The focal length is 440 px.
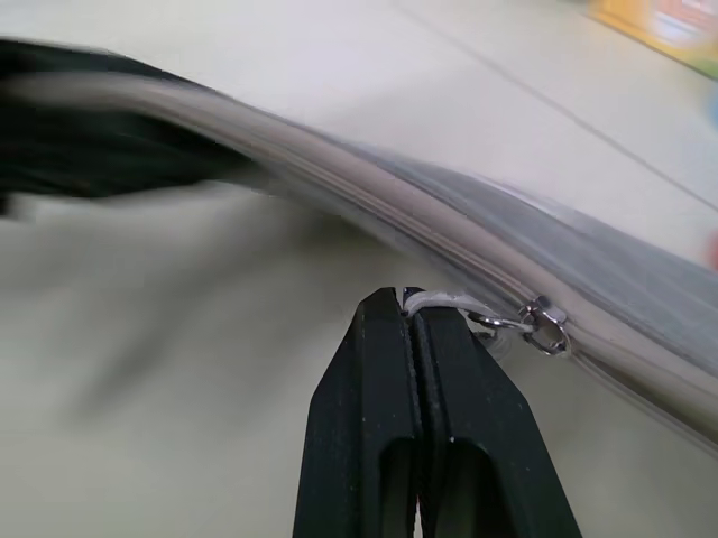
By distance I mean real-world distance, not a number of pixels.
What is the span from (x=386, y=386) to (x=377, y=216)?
36mm

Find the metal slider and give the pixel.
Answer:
(544, 324)

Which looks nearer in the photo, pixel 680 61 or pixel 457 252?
pixel 457 252

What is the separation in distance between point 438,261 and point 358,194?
0.021 metres

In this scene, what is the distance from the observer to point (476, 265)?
0.274 ft

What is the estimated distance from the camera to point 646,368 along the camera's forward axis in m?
0.073

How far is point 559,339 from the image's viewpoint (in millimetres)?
79

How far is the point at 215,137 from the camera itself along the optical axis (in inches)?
3.52

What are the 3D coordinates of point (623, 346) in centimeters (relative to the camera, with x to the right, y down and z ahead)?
(4.5, 1.4, 7.4)

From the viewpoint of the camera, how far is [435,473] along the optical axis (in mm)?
60

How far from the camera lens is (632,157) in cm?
26.8

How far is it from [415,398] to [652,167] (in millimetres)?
275

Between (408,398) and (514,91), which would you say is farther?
(514,91)

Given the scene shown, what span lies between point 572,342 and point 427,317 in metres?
0.027

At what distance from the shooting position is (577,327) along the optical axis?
0.078 m

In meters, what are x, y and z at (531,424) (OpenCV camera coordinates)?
(0.025, 0.022, 0.062)

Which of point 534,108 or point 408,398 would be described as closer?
point 408,398

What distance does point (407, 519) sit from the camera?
0.062m
